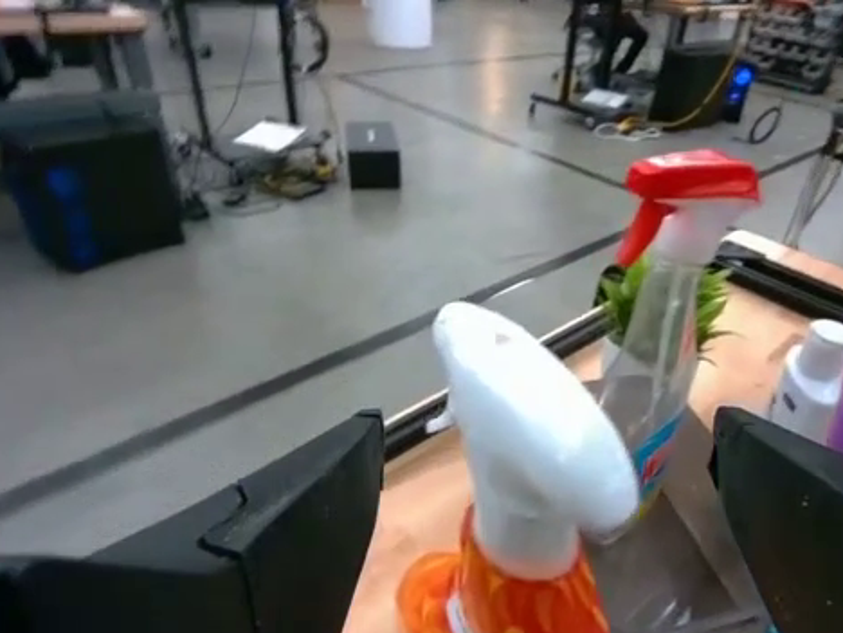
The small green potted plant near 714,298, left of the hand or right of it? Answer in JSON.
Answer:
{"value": "right"}
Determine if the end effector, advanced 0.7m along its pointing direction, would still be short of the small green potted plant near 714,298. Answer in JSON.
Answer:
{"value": false}
